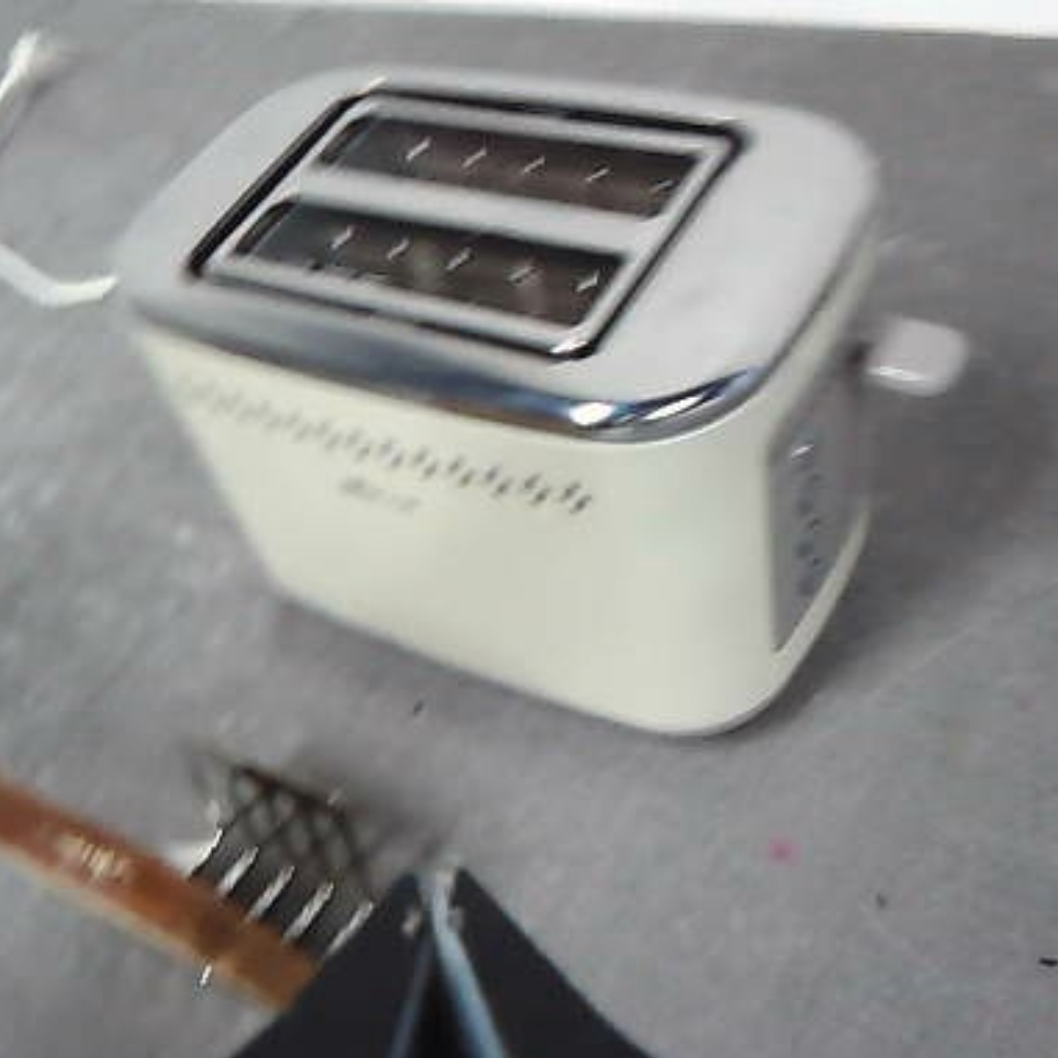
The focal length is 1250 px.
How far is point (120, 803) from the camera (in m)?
0.534
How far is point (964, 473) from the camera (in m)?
0.534
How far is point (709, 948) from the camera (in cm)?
43.6
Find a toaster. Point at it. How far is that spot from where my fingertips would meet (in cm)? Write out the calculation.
Where the fingertips would meet: pixel (446, 962), depth ≈ 12.3 cm
Toaster: pixel (501, 504), depth ≈ 39.5 cm
Ahead = object depth − fingertip depth = 39.5 − 12.3 = 27.2 cm
Right of the fingertips ≈ 2.0 cm
Down from the fingertips ≈ -8.0 cm
Distance = √(ahead² + right² + down²) = √(27.2² + 2.0² + (-8.0)²) = 28.4 cm
